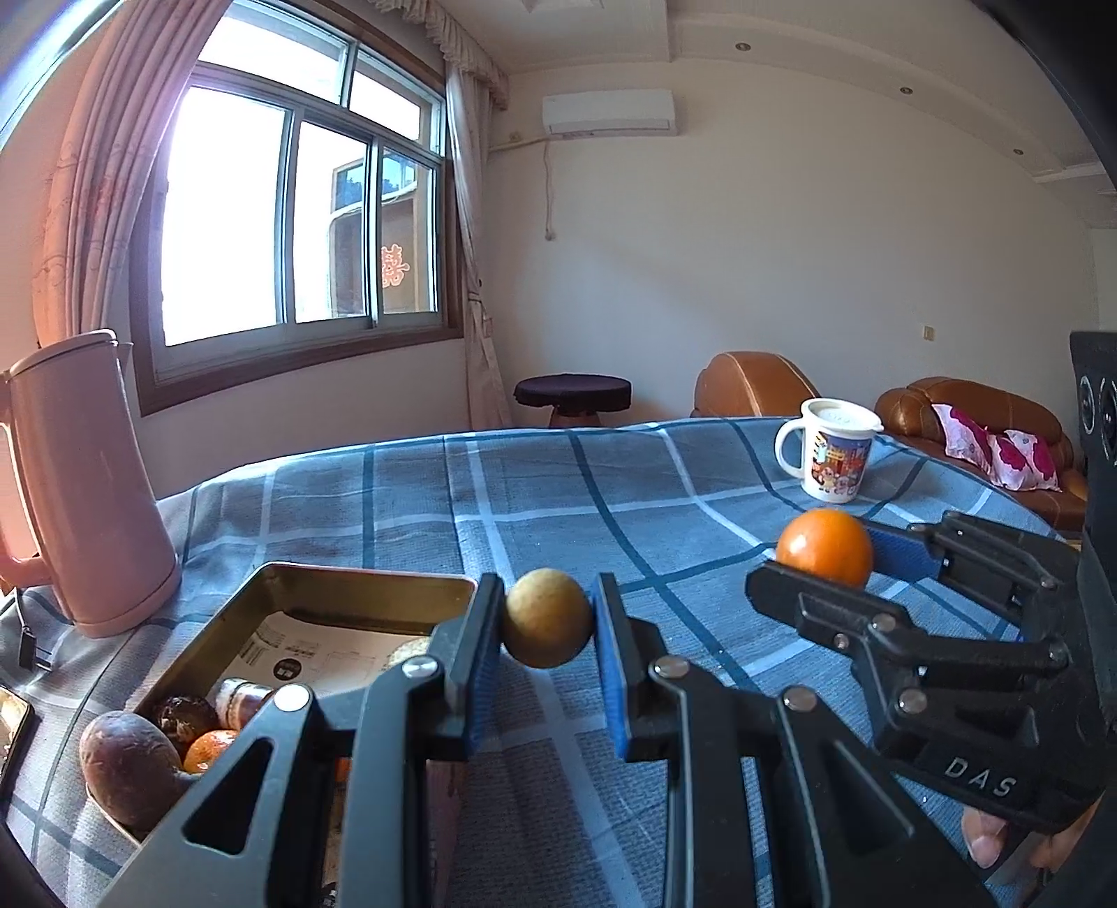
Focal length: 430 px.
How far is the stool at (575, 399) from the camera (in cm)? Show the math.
Actual size: about 57.1 cm
Endpoints: (517, 402), (631, 398)
Apparent size = sqrt((631 - 517)^2 + (402 - 398)^2) = 114 px
Depth = focal length * actual size / apparent size = 430 * 57.1 / 114 = 215.4 cm
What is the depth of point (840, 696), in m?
0.171
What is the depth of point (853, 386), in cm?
210.6
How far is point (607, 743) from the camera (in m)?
0.169
